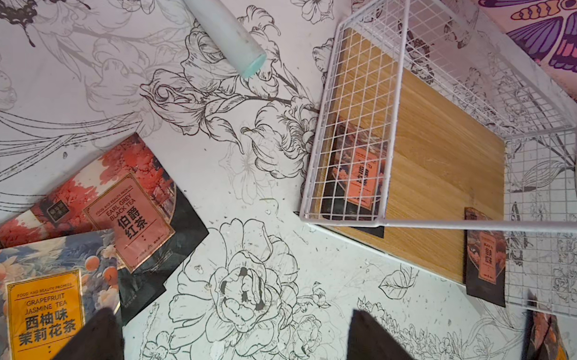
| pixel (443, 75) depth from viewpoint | 43.7 centimeters |
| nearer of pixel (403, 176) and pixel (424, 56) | pixel (403, 176) |
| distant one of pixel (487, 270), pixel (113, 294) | pixel (487, 270) |
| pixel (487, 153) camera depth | 45.1 centimeters |
